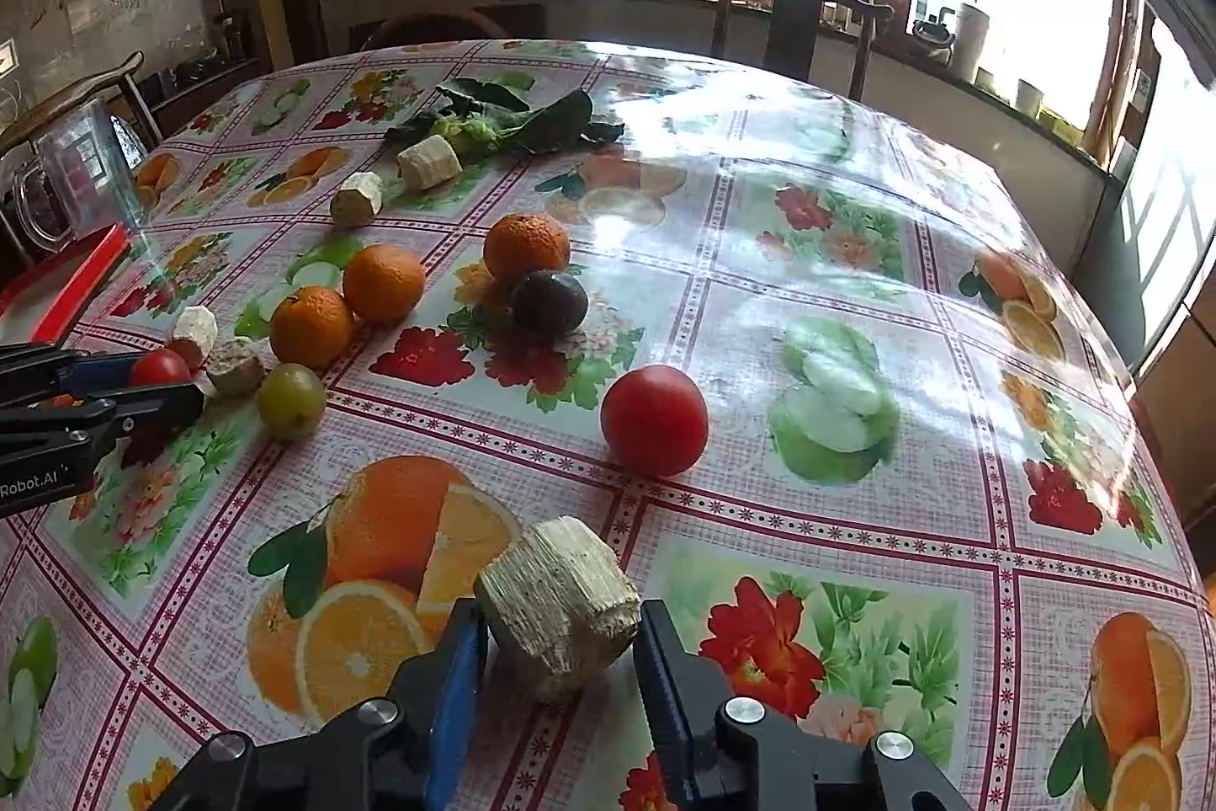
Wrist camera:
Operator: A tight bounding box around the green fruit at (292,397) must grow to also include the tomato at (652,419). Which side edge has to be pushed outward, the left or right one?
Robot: right
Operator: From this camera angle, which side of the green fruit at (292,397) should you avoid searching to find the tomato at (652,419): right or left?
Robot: left
